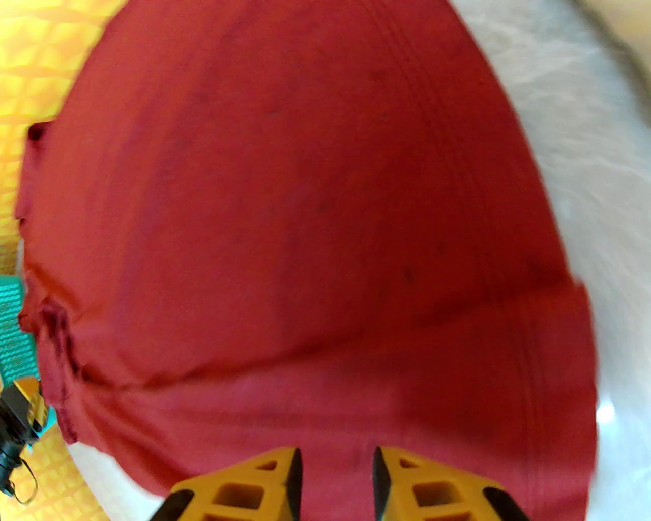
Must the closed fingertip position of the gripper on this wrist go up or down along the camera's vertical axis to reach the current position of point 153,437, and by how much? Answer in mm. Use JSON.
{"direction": "down", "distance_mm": 61}

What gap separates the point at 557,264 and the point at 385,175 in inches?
2.24

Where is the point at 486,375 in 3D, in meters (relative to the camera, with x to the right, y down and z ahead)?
(0.048, 0.029, 0.091)

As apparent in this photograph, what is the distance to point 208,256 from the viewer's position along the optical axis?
138 mm

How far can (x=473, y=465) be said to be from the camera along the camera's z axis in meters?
0.10

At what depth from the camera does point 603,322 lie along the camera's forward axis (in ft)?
0.24

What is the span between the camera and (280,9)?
0.341ft

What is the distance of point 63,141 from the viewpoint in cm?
22.7

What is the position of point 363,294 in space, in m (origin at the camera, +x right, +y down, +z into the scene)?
(0.012, 0.005, 0.107)

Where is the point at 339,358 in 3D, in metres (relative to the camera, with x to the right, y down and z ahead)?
(0.005, 0.028, 0.114)

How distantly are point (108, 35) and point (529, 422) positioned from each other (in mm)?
363

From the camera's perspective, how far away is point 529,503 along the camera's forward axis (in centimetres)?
8.5

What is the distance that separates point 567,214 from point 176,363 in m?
0.18

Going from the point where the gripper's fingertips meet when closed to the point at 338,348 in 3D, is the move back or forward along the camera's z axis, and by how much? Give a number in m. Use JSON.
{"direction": "forward", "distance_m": 0.024}

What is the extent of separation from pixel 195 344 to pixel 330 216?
9.2 centimetres

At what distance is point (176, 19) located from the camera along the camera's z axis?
0.13 meters

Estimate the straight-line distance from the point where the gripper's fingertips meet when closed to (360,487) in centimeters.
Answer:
4.7

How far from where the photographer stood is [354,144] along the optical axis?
0.331 ft

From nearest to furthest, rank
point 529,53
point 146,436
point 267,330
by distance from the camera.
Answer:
point 529,53, point 267,330, point 146,436

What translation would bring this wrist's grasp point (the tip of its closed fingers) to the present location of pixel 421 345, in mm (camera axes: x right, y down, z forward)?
(27, -28, 10)

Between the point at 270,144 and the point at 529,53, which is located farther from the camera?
the point at 270,144

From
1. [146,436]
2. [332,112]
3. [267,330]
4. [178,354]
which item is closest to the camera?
[332,112]

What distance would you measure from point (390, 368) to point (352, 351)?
1.4cm

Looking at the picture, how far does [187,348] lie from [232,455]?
59 mm

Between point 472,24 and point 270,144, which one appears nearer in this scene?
point 472,24

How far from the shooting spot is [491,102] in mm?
79

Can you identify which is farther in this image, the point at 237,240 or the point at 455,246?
the point at 237,240
